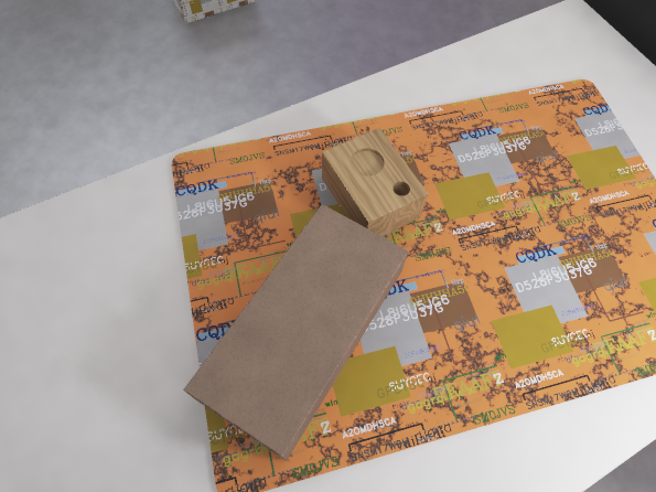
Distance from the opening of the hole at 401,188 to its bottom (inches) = 0.7
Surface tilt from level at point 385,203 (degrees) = 0
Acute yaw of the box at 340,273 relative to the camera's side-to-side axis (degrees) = 58
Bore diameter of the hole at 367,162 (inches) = 1.5
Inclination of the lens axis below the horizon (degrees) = 63
